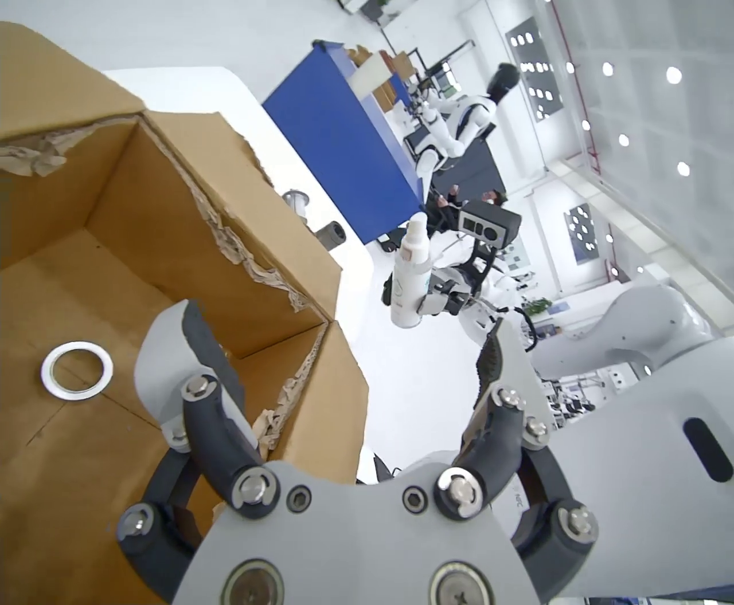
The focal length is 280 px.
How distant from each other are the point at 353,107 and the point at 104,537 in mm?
1075

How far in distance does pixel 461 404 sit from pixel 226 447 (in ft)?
11.38

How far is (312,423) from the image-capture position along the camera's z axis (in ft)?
0.70

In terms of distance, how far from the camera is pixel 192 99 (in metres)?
0.46

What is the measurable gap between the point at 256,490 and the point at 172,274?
11.53 inches

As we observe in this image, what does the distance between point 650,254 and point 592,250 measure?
1270mm

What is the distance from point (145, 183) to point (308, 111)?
87.0cm

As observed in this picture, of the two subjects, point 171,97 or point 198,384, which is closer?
point 198,384

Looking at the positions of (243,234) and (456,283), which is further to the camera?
(456,283)

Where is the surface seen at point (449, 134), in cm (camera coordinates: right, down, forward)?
(72.2, -135.6, 207.7)

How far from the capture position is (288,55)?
104.59 inches

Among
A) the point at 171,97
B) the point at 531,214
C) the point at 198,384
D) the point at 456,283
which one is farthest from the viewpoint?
the point at 531,214

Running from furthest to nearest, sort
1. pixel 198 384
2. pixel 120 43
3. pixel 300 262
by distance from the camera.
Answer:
pixel 120 43, pixel 300 262, pixel 198 384

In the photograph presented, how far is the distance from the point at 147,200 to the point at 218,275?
0.280ft

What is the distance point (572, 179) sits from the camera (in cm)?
560.6

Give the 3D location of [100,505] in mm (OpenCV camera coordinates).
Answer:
(-208, 159, 201)

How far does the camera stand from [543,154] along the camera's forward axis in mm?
5787

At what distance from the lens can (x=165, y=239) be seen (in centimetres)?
25.2

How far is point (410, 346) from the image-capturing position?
8.476 feet

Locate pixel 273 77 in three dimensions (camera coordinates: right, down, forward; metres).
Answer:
(-0.704, -1.968, 2.226)

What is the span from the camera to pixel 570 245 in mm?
5776

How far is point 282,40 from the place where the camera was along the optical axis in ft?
8.79
